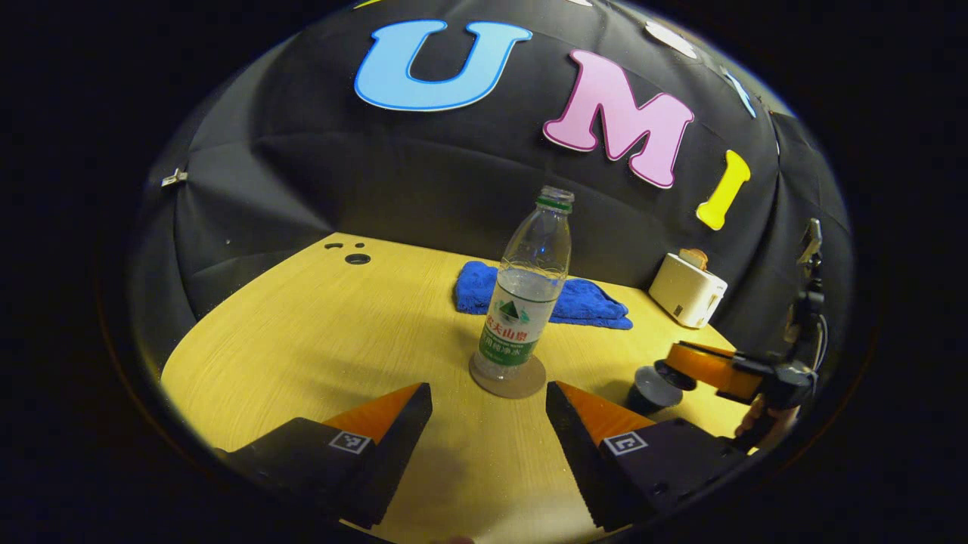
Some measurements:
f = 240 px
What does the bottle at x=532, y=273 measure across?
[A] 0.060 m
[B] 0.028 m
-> A
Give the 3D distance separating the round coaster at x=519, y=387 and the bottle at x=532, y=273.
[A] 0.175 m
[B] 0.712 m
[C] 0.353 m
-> A
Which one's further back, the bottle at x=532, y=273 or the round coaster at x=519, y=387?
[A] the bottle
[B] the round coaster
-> B
